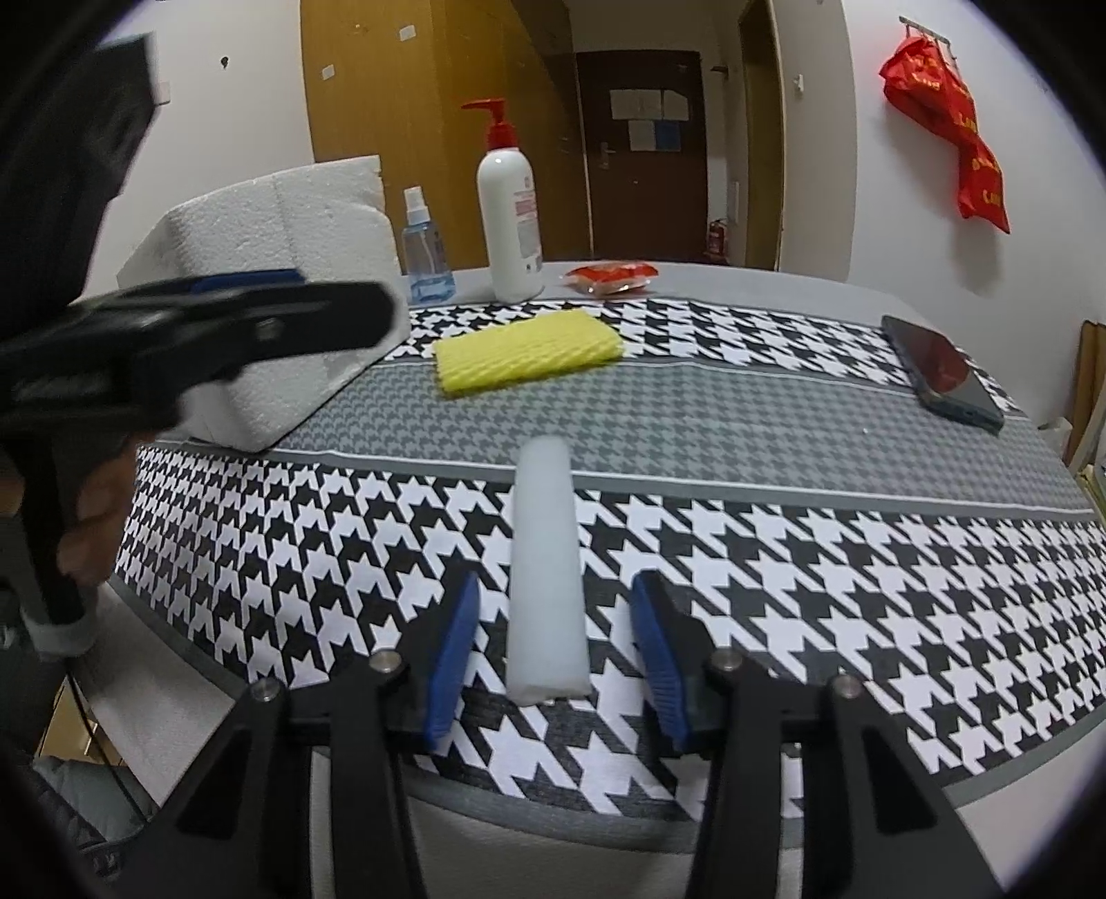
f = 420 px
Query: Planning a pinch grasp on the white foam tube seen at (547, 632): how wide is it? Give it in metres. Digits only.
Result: 0.022
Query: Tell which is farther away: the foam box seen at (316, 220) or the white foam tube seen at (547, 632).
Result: foam box
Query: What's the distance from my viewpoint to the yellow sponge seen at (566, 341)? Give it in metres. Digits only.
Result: 0.247
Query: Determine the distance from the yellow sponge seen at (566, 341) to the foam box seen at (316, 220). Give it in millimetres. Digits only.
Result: 185
